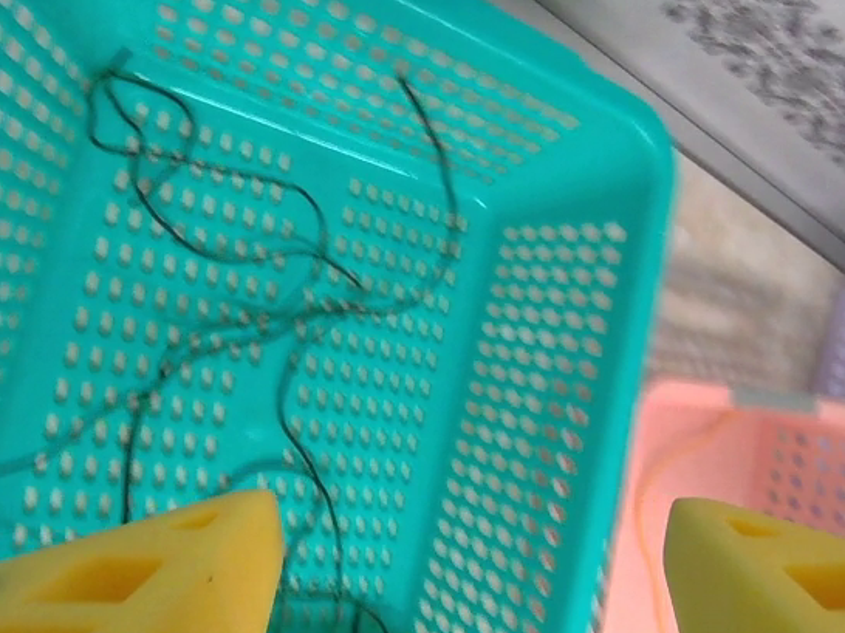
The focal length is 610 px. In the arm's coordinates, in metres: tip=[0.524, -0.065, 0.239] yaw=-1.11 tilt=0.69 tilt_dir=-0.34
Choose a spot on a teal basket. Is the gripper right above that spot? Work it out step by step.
Teal basket: pixel (460, 420)
Spot straight below the gripper: (234, 378)
Error right in the image ≈ 0.111 m
Error up in the image ≈ -0.027 m
Image right, in the arm's axes = (cos(yaw), sin(yaw)) = (cos(-1.11), sin(-1.11)) = (0.445, -0.896)
Image up, in the arm's axes = (-sin(yaw), cos(yaw)) = (0.896, 0.445)
Move = error right × image right + error up × image up = 0.111 × (0.445, -0.896) + (-0.027) × (0.896, 0.445) = (0.025, -0.111) m
Target = tip + move = (0.524, -0.065) + (0.025, -0.111) = (0.549, -0.176) m
Length of the move = √(0.025² + (-0.111)²) = 0.114 m
Lined up (within 0.02 m)? 0.114 ≥ 0.02, so no
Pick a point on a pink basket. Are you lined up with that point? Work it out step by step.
Pink basket: pixel (780, 455)
Spot straight below the gripper: (234, 378)
Error right in the image ≈ 0.369 m
Error up in the image ≈ -0.075 m
Image right, in the arm's axes = (cos(yaw), sin(yaw)) = (cos(-1.11), sin(-1.11)) = (0.445, -0.896)
Image up, in the arm's axes = (-sin(yaw), cos(yaw)) = (0.896, 0.445)
Move = error right × image right + error up × image up = 0.369 × (0.445, -0.896) + (-0.075) × (0.896, 0.445) = (0.097, -0.364) m
Target = tip + move = (0.524, -0.065) + (0.097, -0.364) = (0.621, -0.429) m
Length of the move = √(0.097² + (-0.364)²) = 0.377 m
Lined up (within 0.02 m)? 0.377 ≥ 0.02, so no
